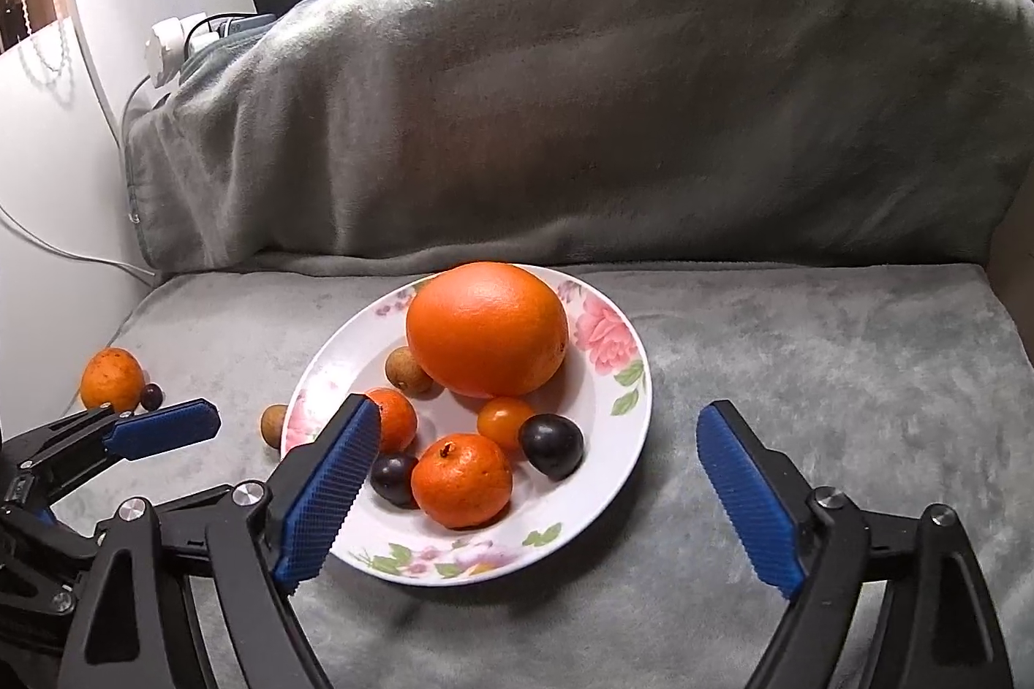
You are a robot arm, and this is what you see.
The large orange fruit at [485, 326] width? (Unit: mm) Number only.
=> 74
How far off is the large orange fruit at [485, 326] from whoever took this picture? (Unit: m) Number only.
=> 0.186
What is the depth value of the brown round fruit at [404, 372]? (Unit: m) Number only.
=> 0.223
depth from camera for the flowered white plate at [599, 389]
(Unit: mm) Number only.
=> 198
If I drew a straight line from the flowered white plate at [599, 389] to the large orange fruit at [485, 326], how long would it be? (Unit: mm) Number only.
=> 59
